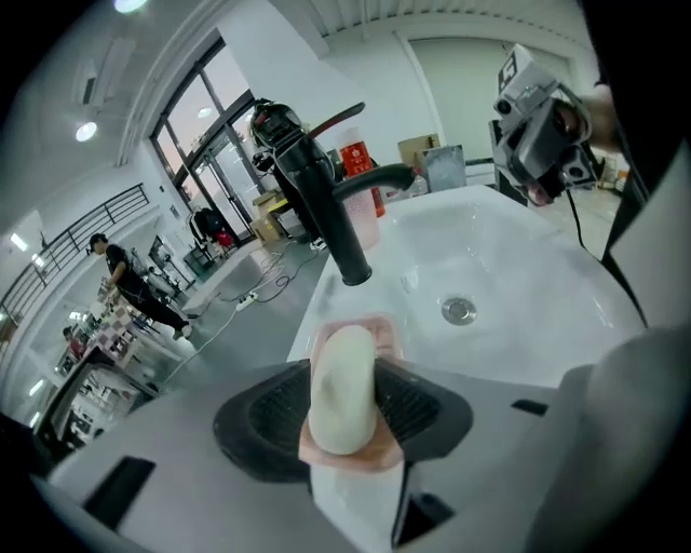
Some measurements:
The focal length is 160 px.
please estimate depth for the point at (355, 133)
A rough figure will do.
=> approximately 0.3 meters
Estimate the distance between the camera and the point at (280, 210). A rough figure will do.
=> approximately 2.1 meters
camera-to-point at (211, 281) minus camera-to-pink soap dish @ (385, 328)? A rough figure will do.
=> approximately 2.5 meters
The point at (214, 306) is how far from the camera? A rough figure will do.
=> approximately 1.7 meters
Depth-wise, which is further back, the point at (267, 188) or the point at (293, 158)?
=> the point at (267, 188)
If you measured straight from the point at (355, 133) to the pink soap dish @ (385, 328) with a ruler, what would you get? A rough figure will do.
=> approximately 0.4 meters
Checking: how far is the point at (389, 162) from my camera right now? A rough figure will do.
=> approximately 2.1 meters
